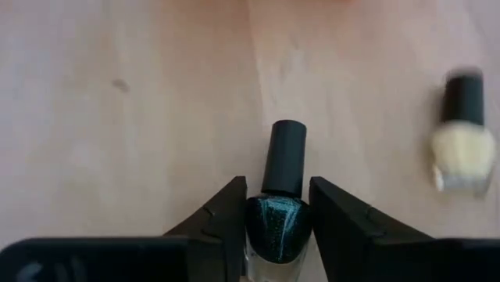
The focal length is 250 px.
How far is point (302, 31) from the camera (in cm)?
14.5
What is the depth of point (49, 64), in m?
0.127
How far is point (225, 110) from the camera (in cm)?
12.5
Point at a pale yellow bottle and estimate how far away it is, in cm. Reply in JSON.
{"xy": [461, 149], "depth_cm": 10.9}
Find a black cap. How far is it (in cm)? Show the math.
Pixel: (284, 157)
Endpoints: (267, 154), (303, 160)
Apparent span = sqrt((303 - 267)^2 + (160 - 154)^2) = 36 px
True span: about 1.4 cm
Distance = focal length * true span / apparent span = 250 * 1.4 / 36 = 9.7 cm
